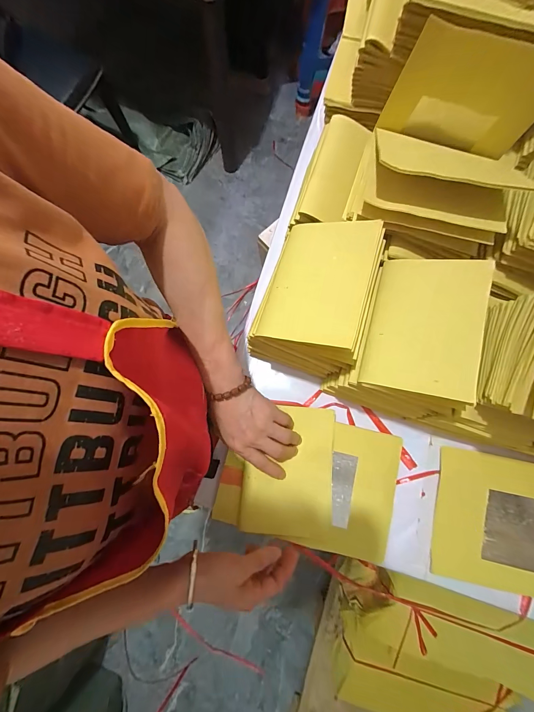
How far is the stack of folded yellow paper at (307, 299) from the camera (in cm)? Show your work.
Endpoints: (344, 221), (306, 373)
Actual size ≈ 19.8 cm
Size in pixels = √((344 - 306)² + (373 - 221)²) = 157 px
Focal length ≈ 310 px
Distance = focal length × actual size / size in pixels = 310 × 19.8 / 157 = 39.1 cm
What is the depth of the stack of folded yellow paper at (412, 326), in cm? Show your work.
Endpoints: (437, 260), (437, 411)
Actual size ≈ 18.4 cm
Size in pixels = 411 - 260 = 151 px
Distance = focal length × actual size / size in pixels = 310 × 18.4 / 151 = 37.8 cm
